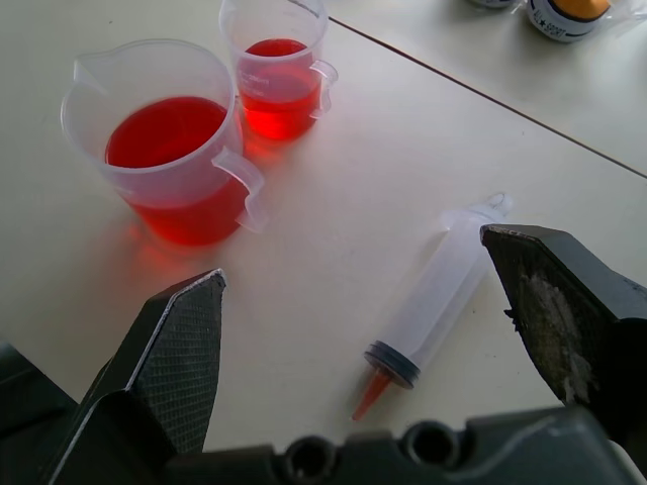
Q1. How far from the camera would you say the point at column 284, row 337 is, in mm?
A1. 254 mm

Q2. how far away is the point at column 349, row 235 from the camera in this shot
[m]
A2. 0.29 m

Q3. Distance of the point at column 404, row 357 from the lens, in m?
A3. 0.24 m

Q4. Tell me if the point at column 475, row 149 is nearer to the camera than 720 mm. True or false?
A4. True

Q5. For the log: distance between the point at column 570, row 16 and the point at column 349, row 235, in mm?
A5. 284 mm

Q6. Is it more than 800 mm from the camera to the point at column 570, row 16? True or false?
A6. False

